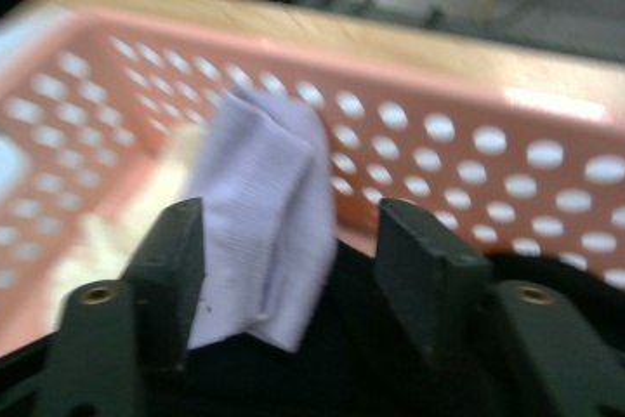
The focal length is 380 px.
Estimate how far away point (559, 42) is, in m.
1.098
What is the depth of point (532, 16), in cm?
117.5
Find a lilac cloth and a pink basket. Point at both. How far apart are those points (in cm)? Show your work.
Lilac cloth: at (261, 174), depth ≈ 13.6 cm
Pink basket: at (506, 157), depth ≈ 11.6 cm
Difference in the image plane ≈ 7.6 cm
Depth difference = 13.6 - 11.6 = 2.0 cm
Straight-line distance = sqrt(difference in the image plane^2 + depth difference^2) = sqrt(7.6^2 + 2.0^2) = 7.9 cm
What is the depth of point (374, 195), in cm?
16.0
